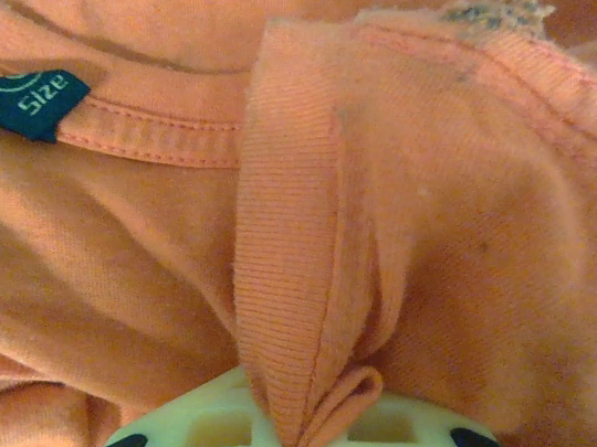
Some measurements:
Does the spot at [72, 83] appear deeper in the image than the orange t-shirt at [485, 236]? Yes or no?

yes

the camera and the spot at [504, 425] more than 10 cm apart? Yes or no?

no

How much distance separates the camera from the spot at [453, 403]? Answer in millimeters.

about 78 mm

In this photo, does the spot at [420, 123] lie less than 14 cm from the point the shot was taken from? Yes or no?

yes

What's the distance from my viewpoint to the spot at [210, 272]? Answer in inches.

about 4.0 in

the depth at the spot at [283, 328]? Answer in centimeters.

about 6.8 cm

